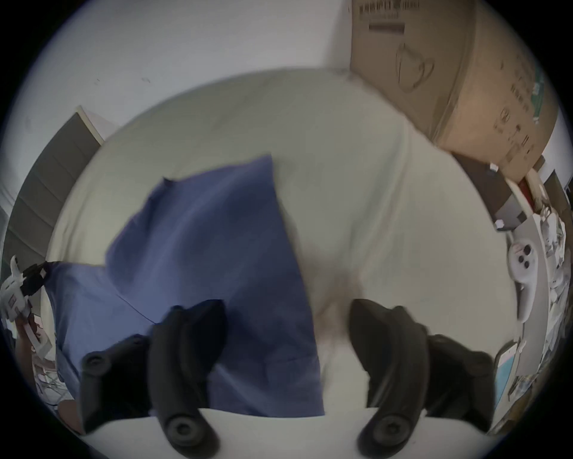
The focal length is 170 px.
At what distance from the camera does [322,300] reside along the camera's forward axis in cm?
10.6

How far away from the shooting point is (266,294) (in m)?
0.110

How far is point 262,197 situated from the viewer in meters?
0.149

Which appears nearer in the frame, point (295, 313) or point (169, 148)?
point (295, 313)

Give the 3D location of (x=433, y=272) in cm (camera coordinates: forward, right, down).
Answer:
(10.5, 12.5, 3.6)

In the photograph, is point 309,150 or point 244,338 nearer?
point 244,338

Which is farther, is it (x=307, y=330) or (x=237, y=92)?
(x=237, y=92)

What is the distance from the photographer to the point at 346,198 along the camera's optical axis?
14.3cm

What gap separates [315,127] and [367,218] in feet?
0.490

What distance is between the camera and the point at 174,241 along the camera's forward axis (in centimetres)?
13.4

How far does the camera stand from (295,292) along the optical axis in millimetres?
110

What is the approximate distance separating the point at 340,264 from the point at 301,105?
270mm

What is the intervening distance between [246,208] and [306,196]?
5.3cm

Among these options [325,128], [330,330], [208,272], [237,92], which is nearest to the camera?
[330,330]

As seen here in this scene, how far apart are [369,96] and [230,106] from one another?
306 mm

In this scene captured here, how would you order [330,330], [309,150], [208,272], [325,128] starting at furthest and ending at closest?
[325,128] → [309,150] → [208,272] → [330,330]

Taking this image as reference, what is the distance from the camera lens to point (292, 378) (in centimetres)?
8.6

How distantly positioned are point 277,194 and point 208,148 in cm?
13.5

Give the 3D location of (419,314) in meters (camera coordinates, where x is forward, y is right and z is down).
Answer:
(0.092, 0.101, 0.064)

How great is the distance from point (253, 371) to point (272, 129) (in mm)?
262

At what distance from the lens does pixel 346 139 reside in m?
0.187

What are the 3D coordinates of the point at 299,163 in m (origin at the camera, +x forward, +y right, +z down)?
(0.168, 0.014, -0.069)

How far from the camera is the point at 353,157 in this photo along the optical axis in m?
0.170
